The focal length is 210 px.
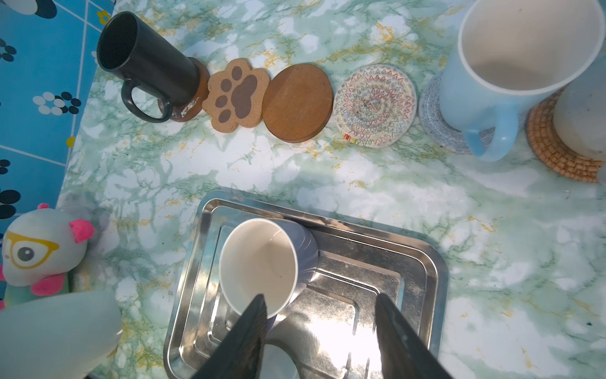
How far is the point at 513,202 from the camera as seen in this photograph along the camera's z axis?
8.95 inches

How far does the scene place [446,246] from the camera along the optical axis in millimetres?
238

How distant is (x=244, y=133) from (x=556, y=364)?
436 mm

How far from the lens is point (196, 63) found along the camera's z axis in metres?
0.373

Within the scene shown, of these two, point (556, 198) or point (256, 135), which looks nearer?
point (556, 198)

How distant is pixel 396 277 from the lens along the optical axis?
0.245 meters

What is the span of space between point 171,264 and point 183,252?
0.096ft

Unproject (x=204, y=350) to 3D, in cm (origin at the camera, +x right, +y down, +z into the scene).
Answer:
(-15.6, 21.8, 29.9)

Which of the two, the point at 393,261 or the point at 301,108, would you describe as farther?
the point at 301,108

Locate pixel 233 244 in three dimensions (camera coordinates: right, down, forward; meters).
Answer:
(-0.084, 0.058, 0.222)

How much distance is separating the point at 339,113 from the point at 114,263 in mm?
453

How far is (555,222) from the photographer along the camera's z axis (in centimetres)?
21.5

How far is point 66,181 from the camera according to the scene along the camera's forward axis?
1.433ft

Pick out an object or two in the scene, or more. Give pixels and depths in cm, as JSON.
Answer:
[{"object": "lavender mug", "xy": [259, 265], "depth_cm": 26.5}]

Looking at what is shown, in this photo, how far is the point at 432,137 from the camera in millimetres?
254

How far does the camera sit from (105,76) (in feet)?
1.488

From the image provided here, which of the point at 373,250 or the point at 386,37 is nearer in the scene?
the point at 373,250

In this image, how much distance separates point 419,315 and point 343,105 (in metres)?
0.254
